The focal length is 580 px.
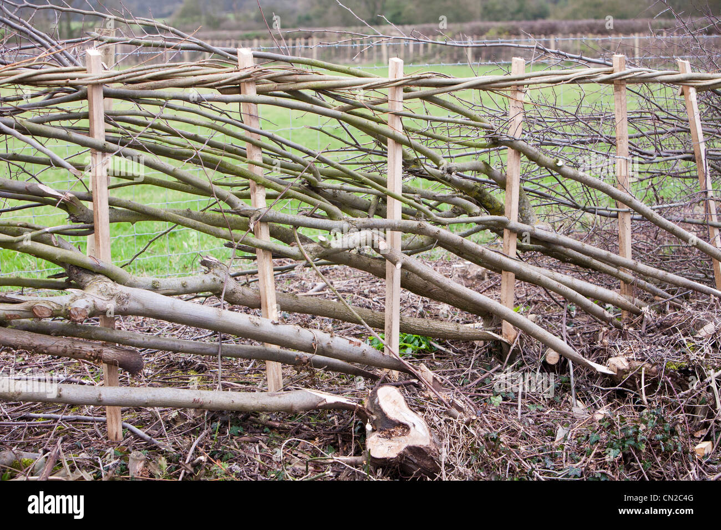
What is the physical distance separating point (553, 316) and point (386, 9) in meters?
15.4

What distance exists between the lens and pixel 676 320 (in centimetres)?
338

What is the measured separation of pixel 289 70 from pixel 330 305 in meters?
1.24

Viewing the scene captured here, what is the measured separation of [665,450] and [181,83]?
2.76 meters

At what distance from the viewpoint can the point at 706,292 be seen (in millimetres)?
3400

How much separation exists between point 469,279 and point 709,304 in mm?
1725

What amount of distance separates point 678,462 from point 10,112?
340cm

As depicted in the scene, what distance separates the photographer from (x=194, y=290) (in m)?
2.81

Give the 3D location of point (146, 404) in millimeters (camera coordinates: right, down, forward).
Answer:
(-896, 587, 2443)

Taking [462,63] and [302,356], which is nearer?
[302,356]

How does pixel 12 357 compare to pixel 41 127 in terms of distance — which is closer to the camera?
pixel 41 127

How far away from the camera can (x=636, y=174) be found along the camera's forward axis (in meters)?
4.13

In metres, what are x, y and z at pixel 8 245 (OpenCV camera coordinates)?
(-1.46, -0.08, 2.42)

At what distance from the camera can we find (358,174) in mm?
2945

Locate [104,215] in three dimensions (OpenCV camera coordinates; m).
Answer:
(-1.11, -0.22, 2.53)

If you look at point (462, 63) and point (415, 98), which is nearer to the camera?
point (415, 98)

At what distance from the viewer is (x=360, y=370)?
121 inches

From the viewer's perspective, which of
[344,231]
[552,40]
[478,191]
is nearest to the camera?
[344,231]

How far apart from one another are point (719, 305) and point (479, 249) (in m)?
1.56

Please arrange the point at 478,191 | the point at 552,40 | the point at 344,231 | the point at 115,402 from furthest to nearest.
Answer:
the point at 552,40 → the point at 478,191 → the point at 344,231 → the point at 115,402

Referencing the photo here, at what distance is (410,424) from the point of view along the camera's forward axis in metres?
2.55

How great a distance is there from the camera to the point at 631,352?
3201 mm

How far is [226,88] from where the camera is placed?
9.10ft
